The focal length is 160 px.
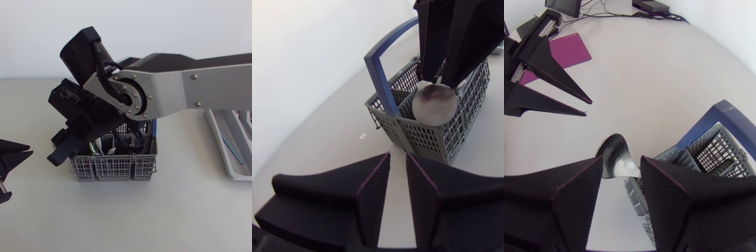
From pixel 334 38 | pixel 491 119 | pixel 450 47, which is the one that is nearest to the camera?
pixel 450 47

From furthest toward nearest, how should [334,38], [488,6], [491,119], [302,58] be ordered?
[334,38] → [302,58] → [491,119] → [488,6]

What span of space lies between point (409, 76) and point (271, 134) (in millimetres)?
620

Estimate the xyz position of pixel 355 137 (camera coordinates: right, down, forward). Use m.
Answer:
(-0.061, 0.031, 0.425)

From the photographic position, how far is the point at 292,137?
61.9 cm

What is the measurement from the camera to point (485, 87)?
264 millimetres

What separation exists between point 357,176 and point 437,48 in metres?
0.131

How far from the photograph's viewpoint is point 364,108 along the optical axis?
1.656 ft

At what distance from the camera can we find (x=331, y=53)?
66.0cm

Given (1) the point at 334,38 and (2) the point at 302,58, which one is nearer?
(2) the point at 302,58

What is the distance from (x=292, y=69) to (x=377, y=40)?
18.71 inches

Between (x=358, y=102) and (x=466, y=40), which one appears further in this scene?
(x=358, y=102)

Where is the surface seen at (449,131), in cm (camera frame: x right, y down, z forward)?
(9.2, 0.8, 18.9)

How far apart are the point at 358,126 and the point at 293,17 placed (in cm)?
55.5

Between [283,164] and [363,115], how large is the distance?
361 millimetres

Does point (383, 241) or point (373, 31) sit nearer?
point (383, 241)

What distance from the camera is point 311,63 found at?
621mm

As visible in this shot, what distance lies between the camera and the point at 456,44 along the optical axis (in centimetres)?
9.0

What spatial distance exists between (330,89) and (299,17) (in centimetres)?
37.4

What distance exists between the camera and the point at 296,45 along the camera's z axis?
0.551 m

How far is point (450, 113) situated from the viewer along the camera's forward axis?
12.9 centimetres

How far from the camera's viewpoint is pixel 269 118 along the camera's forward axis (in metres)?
0.570

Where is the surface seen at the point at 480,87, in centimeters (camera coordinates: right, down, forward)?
(18.4, -6.8, 24.0)
